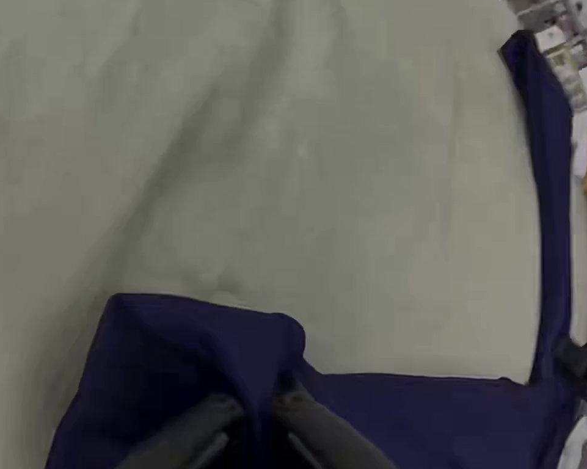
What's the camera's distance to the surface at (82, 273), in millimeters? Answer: About 87 mm.
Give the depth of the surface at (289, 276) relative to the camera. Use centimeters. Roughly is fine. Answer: About 13 cm.
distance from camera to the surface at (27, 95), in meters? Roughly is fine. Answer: About 0.08 m.
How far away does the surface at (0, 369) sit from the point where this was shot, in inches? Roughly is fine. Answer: About 3 in.
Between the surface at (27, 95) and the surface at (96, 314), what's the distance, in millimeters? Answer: About 71 mm.
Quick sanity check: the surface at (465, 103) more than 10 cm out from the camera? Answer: Yes.
